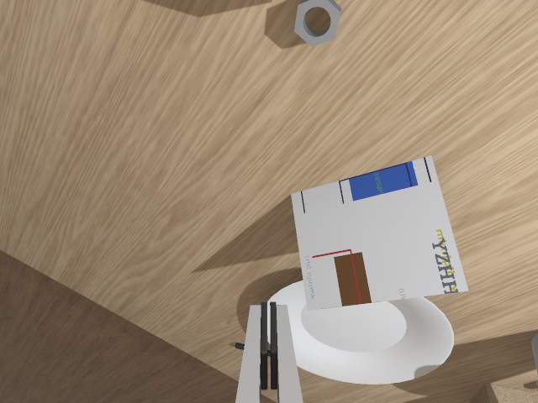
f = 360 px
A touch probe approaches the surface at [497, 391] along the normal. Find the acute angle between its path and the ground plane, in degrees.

0 deg

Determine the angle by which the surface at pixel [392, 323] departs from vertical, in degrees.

90 deg

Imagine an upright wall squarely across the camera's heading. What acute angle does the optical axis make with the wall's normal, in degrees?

50 deg

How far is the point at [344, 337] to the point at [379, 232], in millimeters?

209 mm

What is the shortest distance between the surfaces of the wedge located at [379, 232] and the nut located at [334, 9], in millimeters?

109 mm

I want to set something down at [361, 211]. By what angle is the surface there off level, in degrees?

52 deg

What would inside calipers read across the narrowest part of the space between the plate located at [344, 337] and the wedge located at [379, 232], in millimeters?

25 mm

